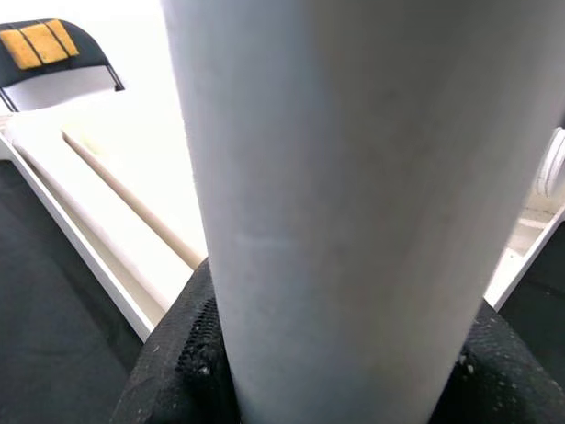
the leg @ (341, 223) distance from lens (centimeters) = 5
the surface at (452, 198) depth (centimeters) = 5
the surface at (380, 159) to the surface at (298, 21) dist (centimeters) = 2
